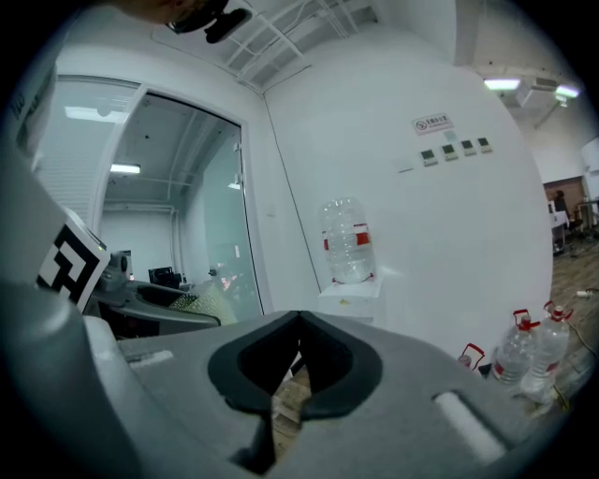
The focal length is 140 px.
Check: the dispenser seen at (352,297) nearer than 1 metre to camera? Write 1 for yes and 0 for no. 1
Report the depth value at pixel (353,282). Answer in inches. 27.0
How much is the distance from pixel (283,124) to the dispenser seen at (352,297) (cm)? 156.7
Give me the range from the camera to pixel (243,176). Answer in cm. 105.9
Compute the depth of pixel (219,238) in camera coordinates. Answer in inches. 51.6
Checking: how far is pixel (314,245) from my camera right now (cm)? 102.0
